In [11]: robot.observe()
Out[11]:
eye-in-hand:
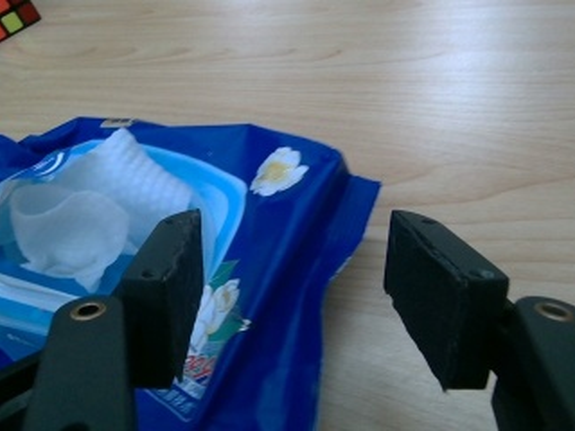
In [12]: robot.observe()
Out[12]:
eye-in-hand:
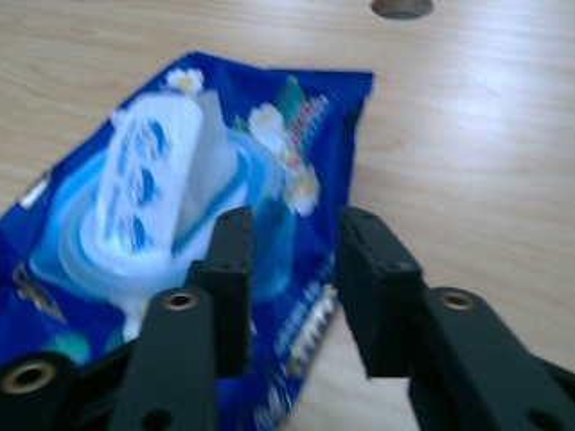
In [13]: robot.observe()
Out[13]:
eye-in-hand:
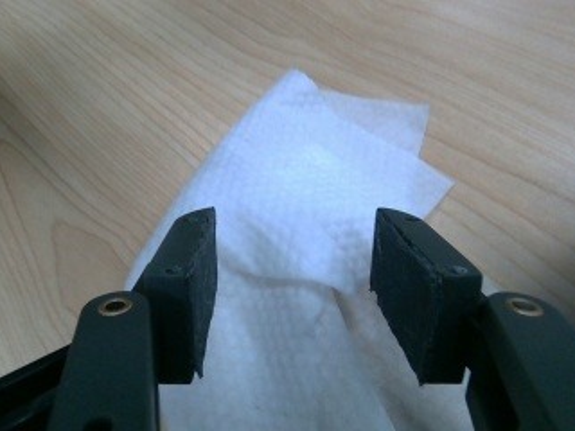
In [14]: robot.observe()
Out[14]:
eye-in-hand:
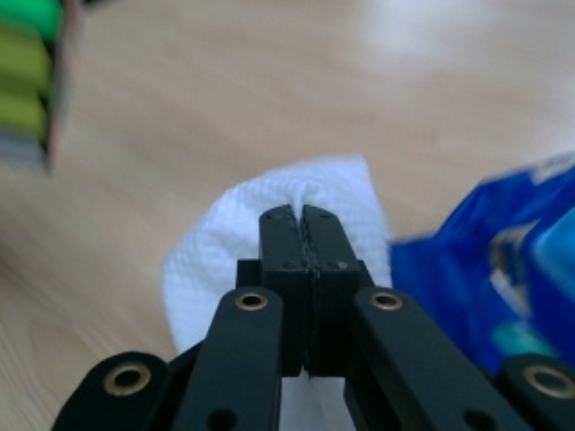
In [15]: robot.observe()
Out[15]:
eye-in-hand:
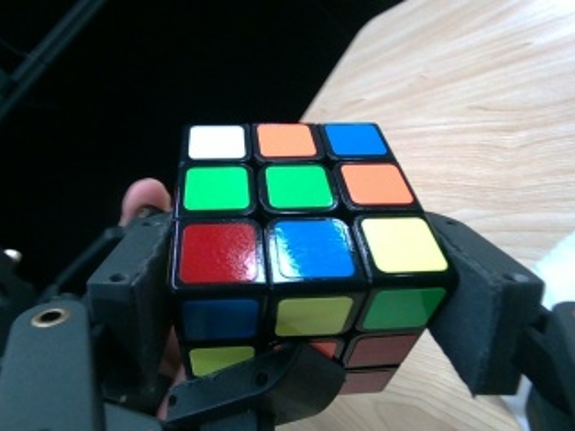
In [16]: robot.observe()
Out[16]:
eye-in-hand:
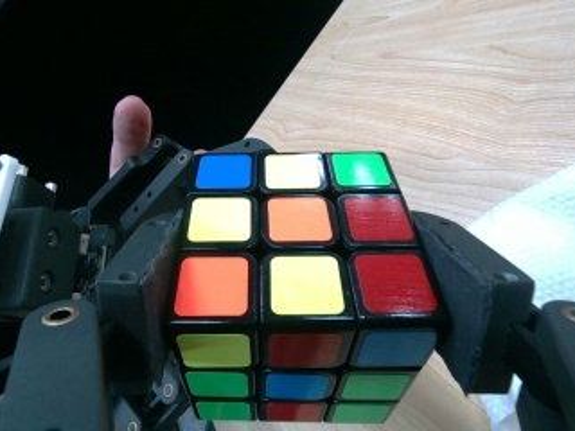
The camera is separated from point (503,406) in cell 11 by 0.071 m.
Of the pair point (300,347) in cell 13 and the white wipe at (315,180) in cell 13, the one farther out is the white wipe at (315,180) in cell 13.
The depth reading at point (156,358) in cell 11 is 0.070 m.
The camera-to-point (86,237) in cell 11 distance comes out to 0.139 m.
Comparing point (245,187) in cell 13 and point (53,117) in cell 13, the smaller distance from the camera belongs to point (245,187) in cell 13.
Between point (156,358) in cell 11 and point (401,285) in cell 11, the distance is 0.058 m.
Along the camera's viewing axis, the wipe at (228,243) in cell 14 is 0.116 m out.
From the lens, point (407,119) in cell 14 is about 0.237 m away.
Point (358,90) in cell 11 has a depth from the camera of 0.239 m.
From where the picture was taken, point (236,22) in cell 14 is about 0.332 m away.
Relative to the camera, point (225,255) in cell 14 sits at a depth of 0.116 m.
